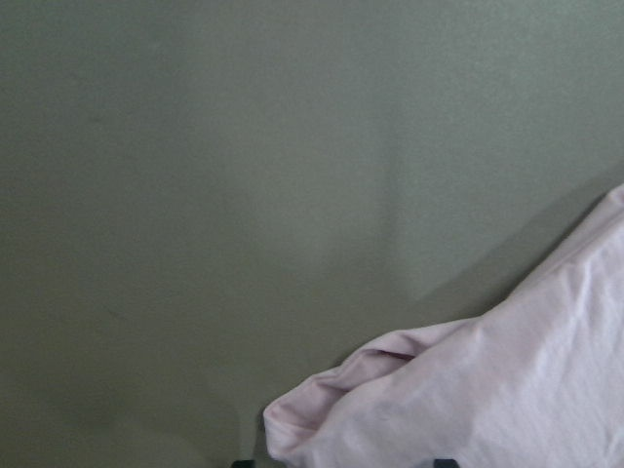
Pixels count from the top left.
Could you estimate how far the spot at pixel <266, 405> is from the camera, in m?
Approximately 0.163 meters.
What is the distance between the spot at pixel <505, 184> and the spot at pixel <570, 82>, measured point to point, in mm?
Approximately 45 millimeters.
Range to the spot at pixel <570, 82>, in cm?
Approximately 16.6 centimeters.
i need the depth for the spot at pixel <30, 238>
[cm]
Approximately 15.5 centimeters.
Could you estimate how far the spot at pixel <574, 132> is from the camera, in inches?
Approximately 6.6 inches.
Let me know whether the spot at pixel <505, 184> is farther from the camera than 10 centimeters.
Yes.
